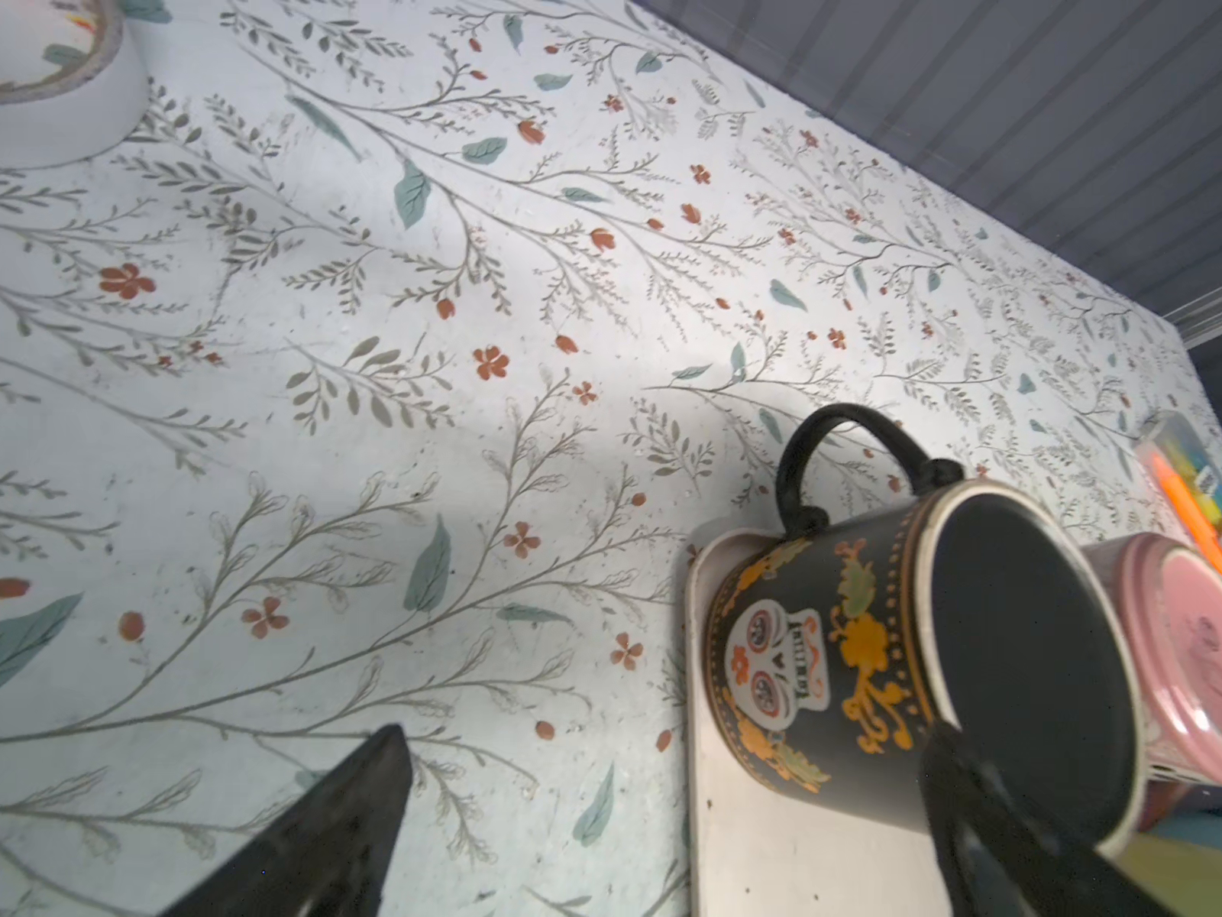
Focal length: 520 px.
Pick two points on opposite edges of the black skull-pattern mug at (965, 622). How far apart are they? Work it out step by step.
Actual span: about 11.1 cm
Edges: (873, 818), (1026, 496)
Apparent span = sqrt((1026 - 873)^2 + (818 - 496)^2) = 357 px
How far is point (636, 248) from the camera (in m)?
0.304
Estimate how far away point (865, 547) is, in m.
0.165
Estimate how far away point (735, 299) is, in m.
0.326
